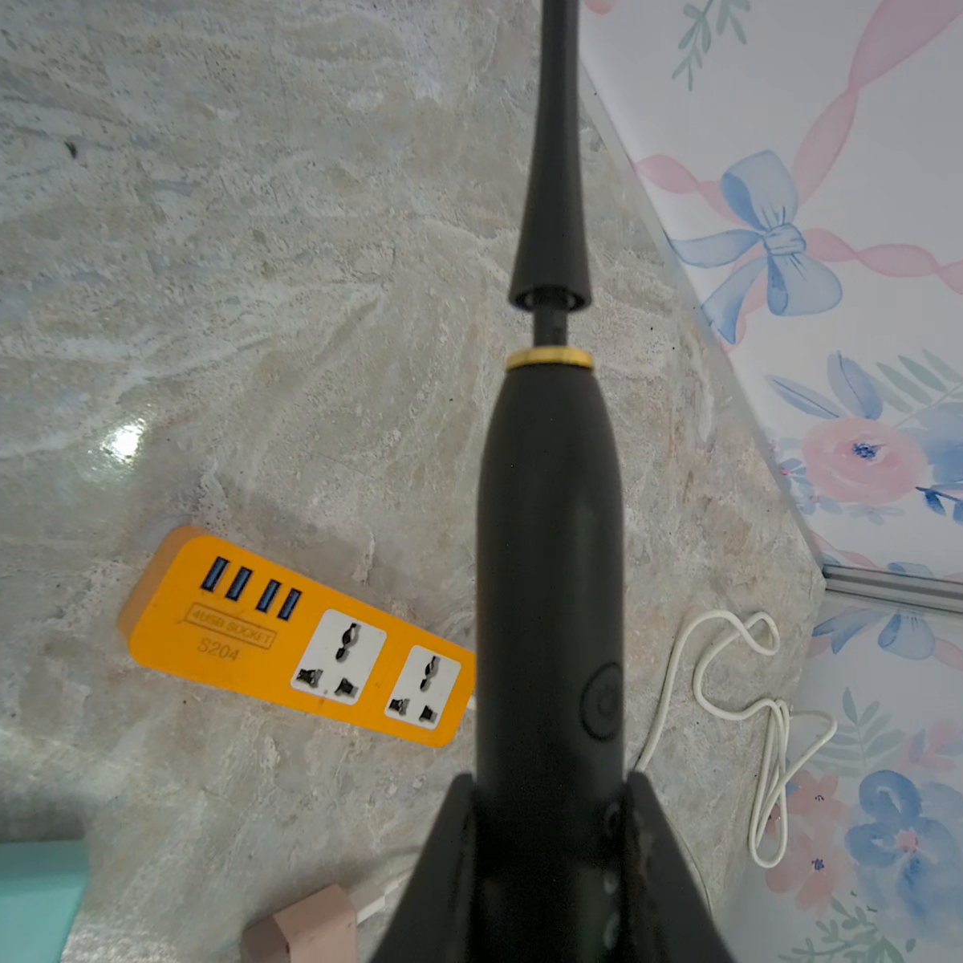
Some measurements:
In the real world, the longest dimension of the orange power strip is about 160 mm.
